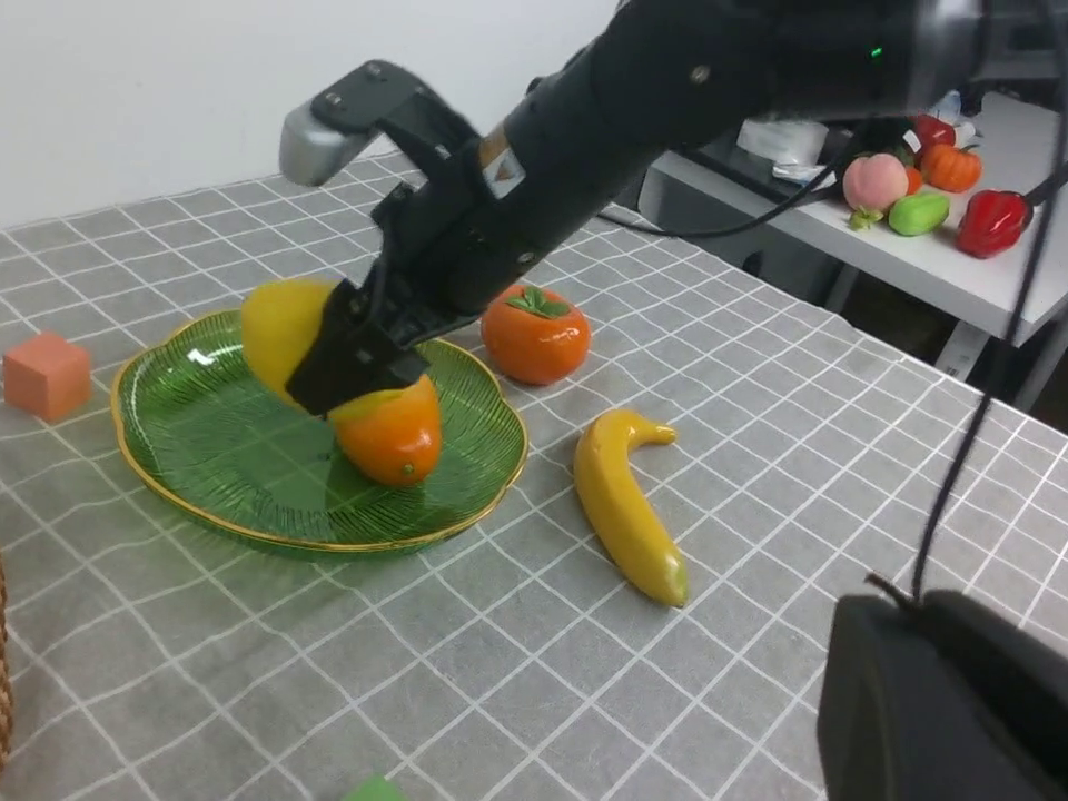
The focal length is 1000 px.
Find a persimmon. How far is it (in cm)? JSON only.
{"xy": [392, 437], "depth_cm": 58.7}
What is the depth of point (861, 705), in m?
0.102
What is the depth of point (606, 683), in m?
0.560
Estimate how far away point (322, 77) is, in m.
0.978
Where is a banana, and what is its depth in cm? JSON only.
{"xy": [624, 521], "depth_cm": 61.6}
